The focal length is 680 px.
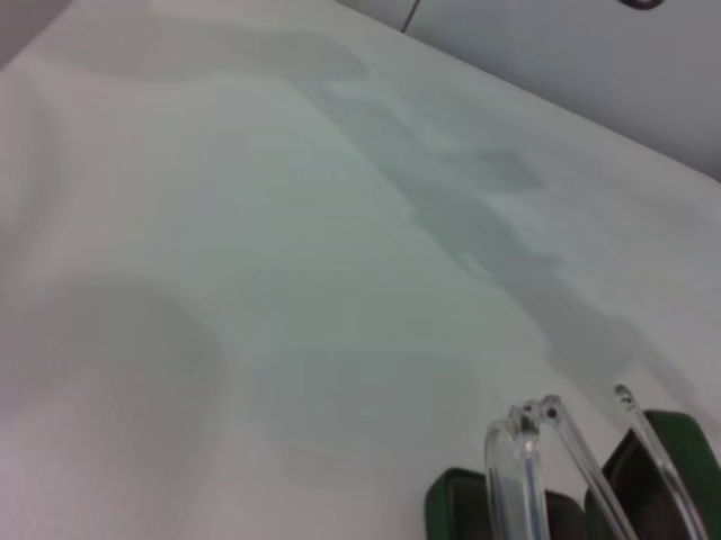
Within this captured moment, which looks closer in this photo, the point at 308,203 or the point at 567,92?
the point at 308,203

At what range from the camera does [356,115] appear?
0.479 meters

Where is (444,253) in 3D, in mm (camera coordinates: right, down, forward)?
(45, -11, 406)

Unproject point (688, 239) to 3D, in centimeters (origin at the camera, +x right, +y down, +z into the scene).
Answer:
(27.4, -2.8, 58.8)

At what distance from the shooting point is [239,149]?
0.387m

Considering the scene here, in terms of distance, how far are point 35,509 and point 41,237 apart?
0.118m

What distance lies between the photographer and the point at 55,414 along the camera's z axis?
23.0 centimetres

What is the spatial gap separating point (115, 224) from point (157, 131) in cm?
8.2

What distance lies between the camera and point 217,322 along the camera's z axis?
290 mm

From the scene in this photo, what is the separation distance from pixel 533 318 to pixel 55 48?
30.8 centimetres

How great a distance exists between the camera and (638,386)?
15.71 inches

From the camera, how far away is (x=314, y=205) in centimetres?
38.1

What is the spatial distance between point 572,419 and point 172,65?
0.307m

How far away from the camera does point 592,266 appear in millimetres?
477

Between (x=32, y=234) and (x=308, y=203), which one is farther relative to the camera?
(x=308, y=203)

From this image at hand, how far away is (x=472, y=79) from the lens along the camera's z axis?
0.626 meters

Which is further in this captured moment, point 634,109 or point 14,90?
point 634,109
